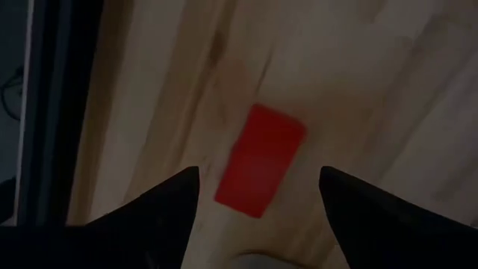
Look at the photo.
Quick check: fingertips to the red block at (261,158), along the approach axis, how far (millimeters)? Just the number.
23
